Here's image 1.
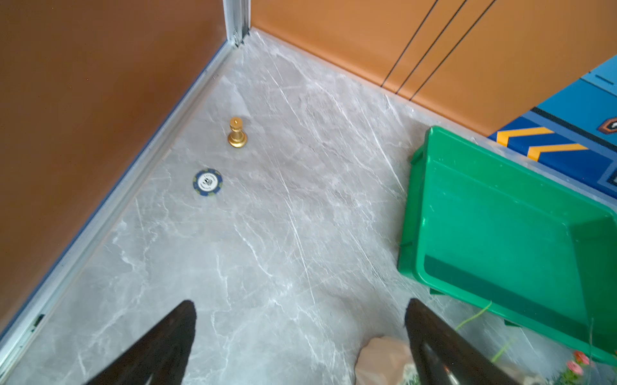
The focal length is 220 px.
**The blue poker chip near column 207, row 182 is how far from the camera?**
about 31.5 cm

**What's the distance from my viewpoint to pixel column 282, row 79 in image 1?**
about 41.9 cm

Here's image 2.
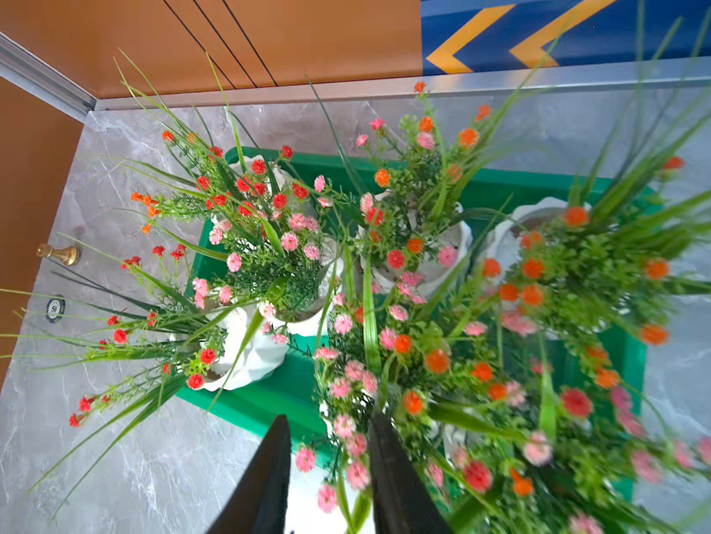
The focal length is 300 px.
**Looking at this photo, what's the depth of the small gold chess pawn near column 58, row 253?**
about 41.6 cm

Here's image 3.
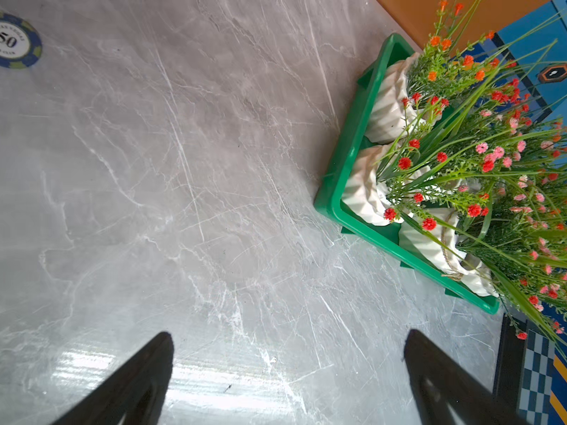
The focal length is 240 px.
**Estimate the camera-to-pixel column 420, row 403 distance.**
about 8.7 cm

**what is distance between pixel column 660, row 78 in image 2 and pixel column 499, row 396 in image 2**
about 33.9 cm

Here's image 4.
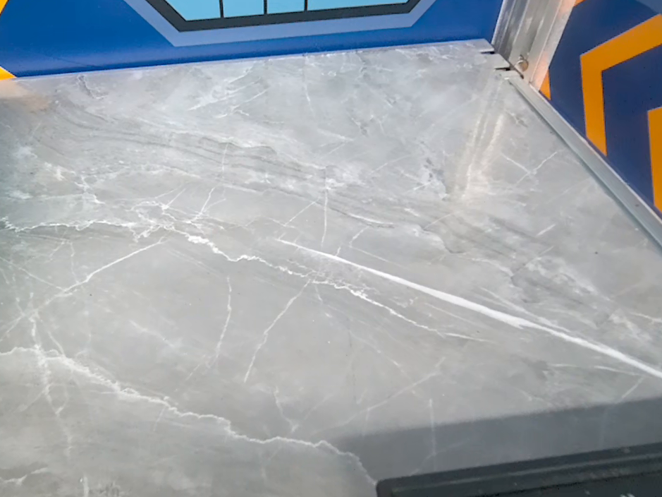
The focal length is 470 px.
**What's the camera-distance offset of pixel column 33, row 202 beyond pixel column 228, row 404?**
about 7.2 cm

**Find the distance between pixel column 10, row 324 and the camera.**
about 20.1 cm

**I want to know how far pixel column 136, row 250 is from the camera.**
about 23.9 cm

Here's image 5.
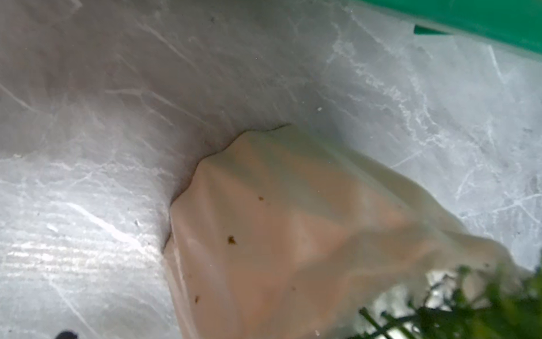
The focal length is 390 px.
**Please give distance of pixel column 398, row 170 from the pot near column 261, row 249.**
about 11.1 cm

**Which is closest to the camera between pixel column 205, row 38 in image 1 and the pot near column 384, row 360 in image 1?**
the pot near column 384, row 360 in image 1

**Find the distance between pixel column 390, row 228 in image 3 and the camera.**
about 36.9 cm

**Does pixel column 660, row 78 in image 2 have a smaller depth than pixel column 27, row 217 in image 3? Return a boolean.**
false

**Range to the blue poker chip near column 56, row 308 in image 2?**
about 42.9 cm

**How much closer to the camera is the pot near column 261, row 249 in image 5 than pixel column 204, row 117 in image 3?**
16.1 cm

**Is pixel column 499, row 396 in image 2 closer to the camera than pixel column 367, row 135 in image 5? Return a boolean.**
true

